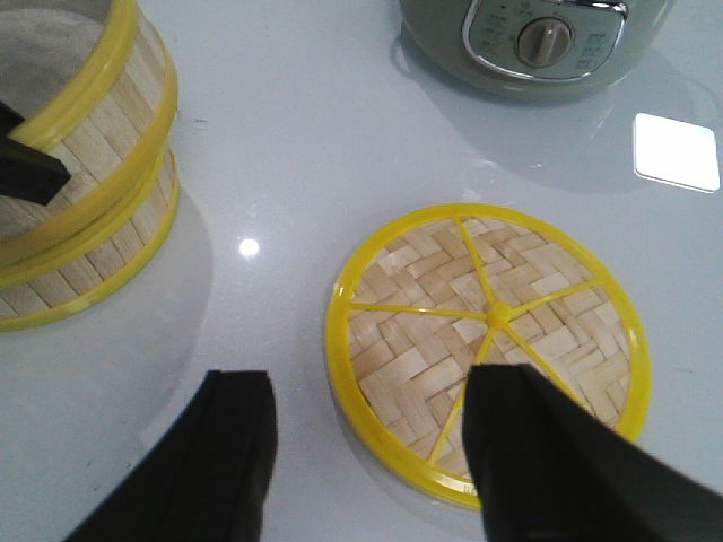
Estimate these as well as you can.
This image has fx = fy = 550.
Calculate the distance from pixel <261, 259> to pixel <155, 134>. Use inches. roughly 4.6 inches
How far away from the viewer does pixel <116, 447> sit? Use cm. Depth: 34.0 centimeters.
